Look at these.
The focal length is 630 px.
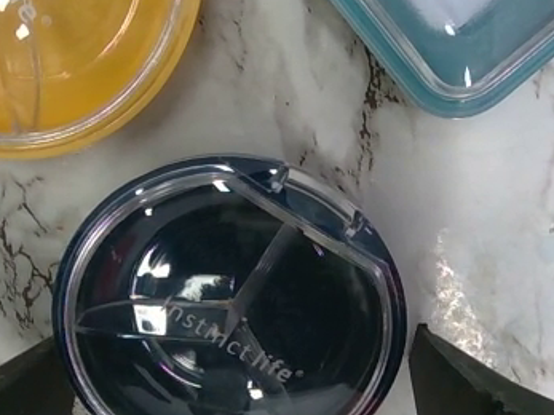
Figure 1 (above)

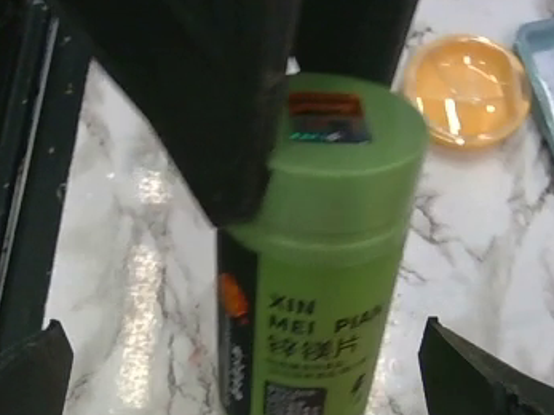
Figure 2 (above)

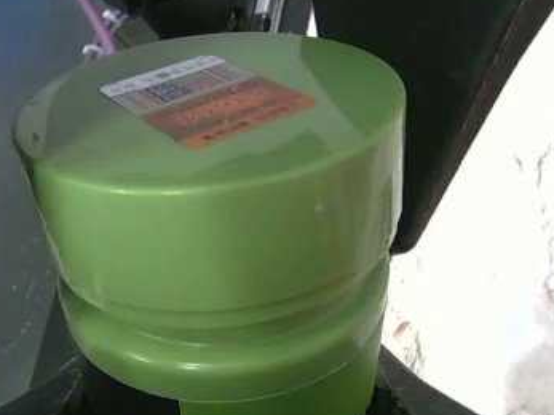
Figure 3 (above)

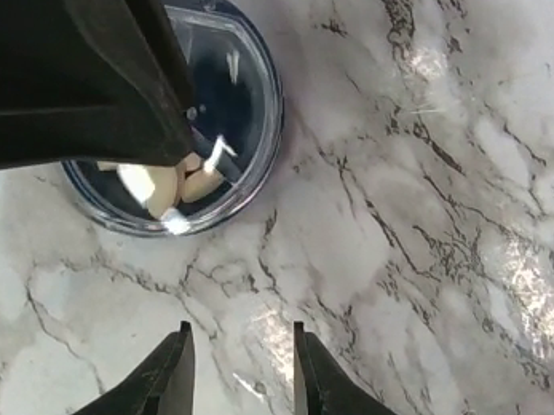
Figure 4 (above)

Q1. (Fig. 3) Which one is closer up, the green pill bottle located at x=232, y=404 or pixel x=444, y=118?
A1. The green pill bottle located at x=232, y=404

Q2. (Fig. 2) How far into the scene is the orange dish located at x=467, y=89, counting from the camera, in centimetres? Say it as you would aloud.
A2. Thirty-nine centimetres

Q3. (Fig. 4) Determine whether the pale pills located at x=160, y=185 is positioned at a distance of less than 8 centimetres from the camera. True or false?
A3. False

